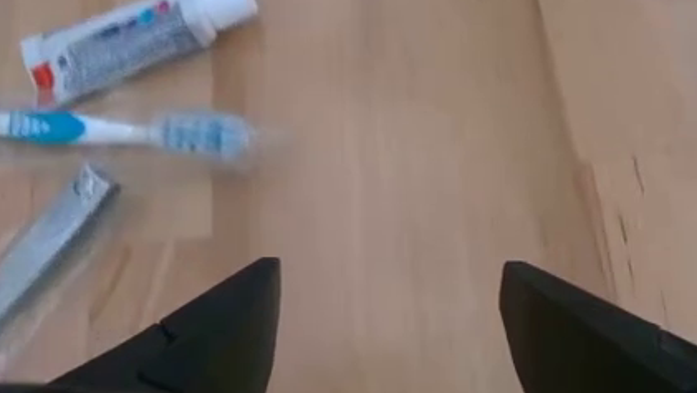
Measured from the camera, point (259, 345) is 8.9 cm away.
The scene depth at the wrapped toothbrush at (60, 128) is 21.0 cm.
The distance from the camera to the toothpaste tube at (136, 32) is 21.6 cm.
